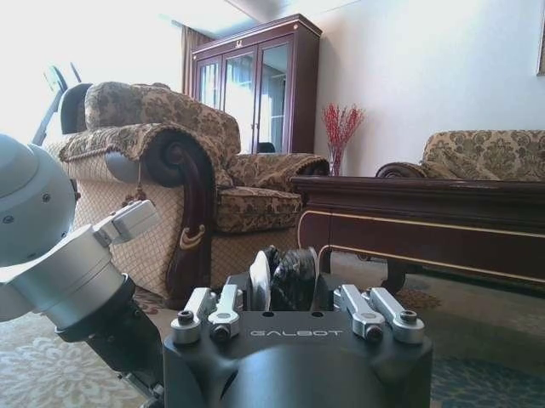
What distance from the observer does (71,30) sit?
297.1 centimetres

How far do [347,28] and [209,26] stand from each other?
1662 mm

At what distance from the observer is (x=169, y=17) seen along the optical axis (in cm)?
369.3

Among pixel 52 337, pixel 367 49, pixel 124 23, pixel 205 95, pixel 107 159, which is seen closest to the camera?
pixel 52 337

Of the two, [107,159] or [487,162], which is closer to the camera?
[107,159]

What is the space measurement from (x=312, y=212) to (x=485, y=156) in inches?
72.80

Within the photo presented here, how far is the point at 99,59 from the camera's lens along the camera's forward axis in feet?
10.419

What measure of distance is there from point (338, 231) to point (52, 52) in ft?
10.392

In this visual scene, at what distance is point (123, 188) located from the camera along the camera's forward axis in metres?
1.277

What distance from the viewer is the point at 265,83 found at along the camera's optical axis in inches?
132.20

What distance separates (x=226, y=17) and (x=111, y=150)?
3115 millimetres

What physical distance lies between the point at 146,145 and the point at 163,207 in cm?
24.4

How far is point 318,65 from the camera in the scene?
3.366 metres

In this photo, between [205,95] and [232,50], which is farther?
[205,95]

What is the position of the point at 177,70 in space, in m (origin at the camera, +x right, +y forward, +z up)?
(-1.050, 3.849, 1.581)

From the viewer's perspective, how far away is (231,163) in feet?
6.789

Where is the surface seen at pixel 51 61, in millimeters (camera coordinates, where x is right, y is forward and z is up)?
(-1870, 2854, 1252)

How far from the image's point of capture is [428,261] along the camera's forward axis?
2.605ft

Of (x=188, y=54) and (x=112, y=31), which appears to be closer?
(x=112, y=31)

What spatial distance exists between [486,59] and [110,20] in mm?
3337

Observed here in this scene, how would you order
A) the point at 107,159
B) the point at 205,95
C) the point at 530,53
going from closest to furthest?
the point at 107,159 → the point at 530,53 → the point at 205,95

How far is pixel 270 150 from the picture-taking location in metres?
3.374

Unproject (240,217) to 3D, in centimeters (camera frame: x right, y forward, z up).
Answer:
(-11.1, 134.8, -4.4)
